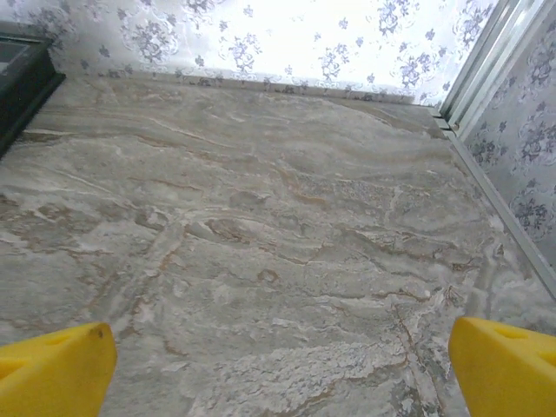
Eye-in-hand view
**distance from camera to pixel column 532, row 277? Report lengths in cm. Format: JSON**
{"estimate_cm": 28.6}

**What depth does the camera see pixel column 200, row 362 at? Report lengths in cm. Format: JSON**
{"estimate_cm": 20.5}

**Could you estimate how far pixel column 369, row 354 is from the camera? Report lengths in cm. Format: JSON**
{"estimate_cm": 22.3}

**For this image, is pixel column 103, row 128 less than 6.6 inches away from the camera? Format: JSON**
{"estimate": false}

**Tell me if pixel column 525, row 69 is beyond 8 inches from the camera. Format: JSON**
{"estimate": true}

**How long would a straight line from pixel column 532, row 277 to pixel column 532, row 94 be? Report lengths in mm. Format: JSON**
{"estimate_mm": 241}

